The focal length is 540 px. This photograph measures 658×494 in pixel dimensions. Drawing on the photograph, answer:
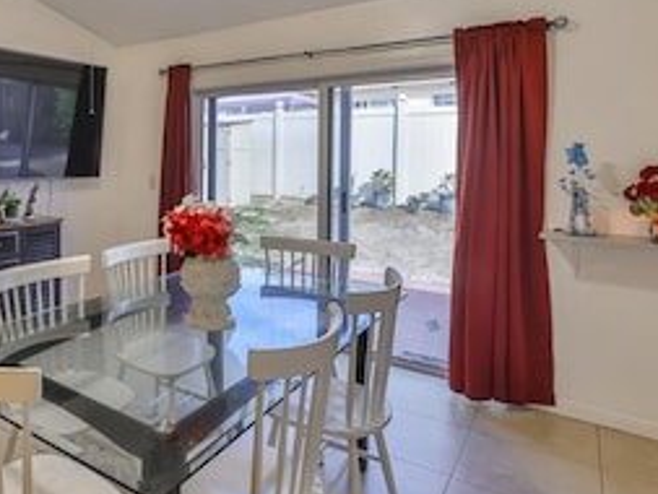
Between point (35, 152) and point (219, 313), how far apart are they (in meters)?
2.25

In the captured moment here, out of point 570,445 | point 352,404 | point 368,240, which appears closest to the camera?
point 352,404

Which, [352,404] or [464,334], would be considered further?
[464,334]

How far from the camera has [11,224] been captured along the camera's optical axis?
3.15 meters

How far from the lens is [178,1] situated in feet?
10.9

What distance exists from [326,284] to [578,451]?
1.29 meters

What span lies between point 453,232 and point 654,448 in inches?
48.9

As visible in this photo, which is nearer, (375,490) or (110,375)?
(110,375)

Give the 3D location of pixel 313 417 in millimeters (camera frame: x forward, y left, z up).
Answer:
(1477, 78, -403)

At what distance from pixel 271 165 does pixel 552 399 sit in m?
2.10

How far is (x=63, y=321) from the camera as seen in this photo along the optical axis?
198cm

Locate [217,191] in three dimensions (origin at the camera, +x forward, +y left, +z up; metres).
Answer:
(4.24, 0.93, 0.46)

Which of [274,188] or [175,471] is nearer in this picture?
[175,471]

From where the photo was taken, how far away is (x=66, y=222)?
12.8ft

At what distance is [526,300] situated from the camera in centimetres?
332

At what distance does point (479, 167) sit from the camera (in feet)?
10.7

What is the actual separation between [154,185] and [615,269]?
292 cm

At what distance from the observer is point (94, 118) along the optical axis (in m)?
3.83

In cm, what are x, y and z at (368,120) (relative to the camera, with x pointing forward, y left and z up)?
(374, -18, 86)

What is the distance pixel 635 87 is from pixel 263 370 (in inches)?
102

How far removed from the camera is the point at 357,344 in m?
2.34

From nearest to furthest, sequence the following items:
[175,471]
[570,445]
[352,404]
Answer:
[175,471] → [352,404] → [570,445]

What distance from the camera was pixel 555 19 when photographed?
3.10 m
